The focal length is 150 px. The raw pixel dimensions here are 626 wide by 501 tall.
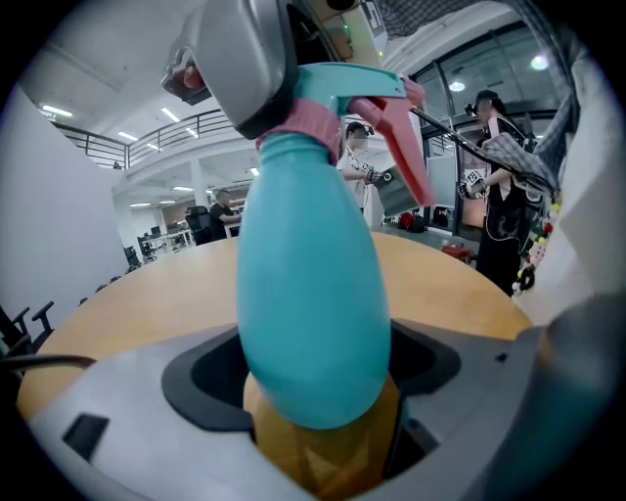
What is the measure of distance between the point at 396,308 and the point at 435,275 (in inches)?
4.76

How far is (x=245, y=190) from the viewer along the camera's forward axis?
442.4 cm

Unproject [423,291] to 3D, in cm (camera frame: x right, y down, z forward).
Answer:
(15.3, 5.9, 17.7)

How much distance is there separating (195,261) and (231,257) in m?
0.13

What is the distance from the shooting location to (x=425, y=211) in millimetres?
3264

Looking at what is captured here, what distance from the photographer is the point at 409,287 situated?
0.631 feet

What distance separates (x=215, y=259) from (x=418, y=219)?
4.03 meters

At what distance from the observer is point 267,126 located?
52 mm

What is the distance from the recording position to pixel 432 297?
6.32 inches

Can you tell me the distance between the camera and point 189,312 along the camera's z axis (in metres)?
0.17

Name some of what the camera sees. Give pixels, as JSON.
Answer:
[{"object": "teal spray bottle", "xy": [308, 293]}]

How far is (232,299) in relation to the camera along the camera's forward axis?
0.666 feet

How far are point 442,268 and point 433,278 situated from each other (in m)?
0.05

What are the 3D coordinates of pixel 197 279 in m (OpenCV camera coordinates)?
(-0.261, 0.067, 0.274)

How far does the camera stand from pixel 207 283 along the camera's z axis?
25.7 centimetres

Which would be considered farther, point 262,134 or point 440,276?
point 440,276
